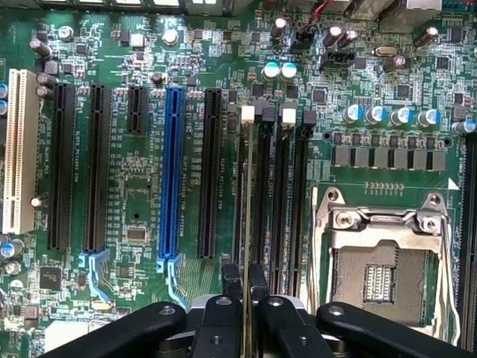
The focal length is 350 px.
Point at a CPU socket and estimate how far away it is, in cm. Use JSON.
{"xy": [379, 270], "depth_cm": 18.8}
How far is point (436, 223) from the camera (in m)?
0.18
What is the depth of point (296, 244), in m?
0.19
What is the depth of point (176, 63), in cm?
19.1
